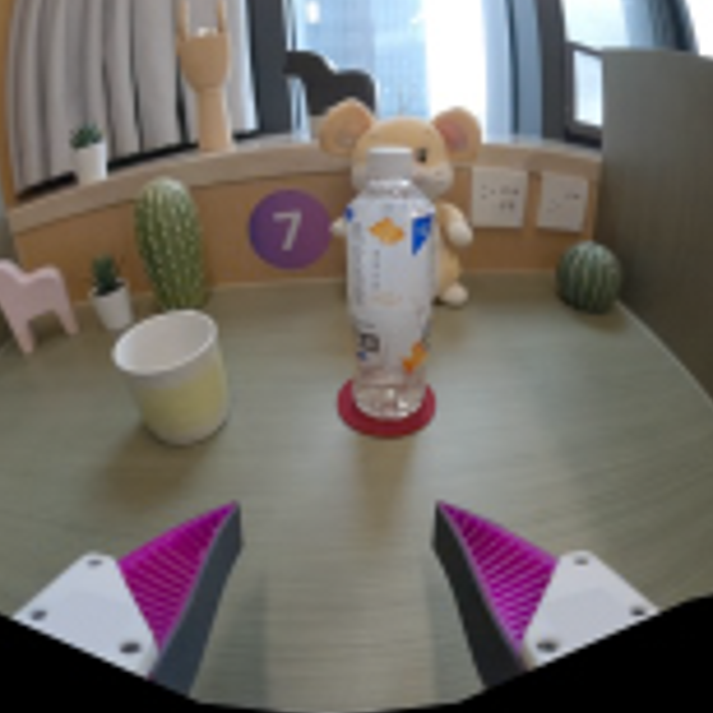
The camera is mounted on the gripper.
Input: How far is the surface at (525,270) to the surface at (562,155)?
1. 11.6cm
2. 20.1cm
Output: 2
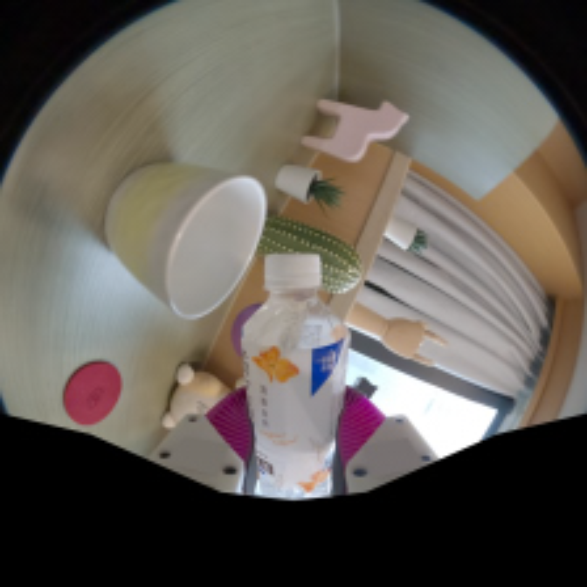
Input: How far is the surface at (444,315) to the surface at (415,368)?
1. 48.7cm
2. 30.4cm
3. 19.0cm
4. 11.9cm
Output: 2
